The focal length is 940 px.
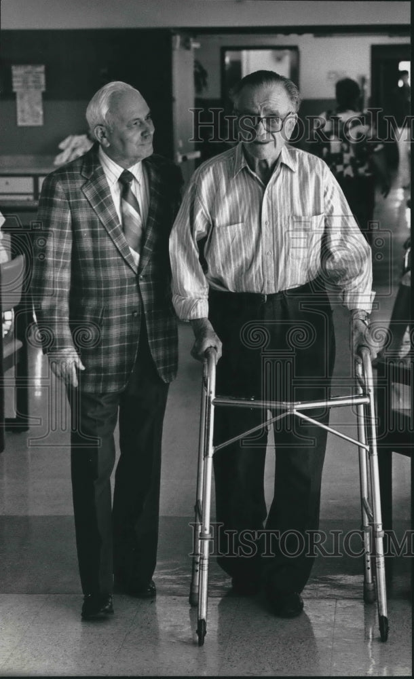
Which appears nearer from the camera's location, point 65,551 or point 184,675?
point 184,675

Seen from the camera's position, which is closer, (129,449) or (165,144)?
(129,449)

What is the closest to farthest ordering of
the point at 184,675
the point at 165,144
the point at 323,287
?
the point at 184,675 → the point at 323,287 → the point at 165,144

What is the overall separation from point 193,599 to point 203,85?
25.7 ft

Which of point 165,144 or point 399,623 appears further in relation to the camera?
point 165,144

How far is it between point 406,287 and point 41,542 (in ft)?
6.72

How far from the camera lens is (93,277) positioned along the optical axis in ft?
8.64

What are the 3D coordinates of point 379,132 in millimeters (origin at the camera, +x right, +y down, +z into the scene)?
(2010, -2415, 10992)

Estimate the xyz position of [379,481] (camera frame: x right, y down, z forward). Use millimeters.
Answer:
(473, 391, 2586)

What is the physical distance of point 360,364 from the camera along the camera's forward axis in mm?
2539

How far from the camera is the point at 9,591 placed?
114 inches

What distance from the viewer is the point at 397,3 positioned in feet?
26.4

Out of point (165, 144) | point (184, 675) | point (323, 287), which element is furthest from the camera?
point (165, 144)

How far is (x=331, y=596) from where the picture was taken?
282 cm

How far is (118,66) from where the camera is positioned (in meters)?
8.09

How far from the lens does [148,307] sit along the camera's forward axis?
269 centimetres

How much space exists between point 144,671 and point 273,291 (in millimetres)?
1057

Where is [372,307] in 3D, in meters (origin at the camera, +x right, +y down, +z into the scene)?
(0.49, -0.09, 2.78)

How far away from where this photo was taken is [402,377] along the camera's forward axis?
2885 millimetres

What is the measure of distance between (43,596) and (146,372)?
0.77 meters

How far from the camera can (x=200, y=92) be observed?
388 inches

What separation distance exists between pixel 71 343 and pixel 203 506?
58 centimetres

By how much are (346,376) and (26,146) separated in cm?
415
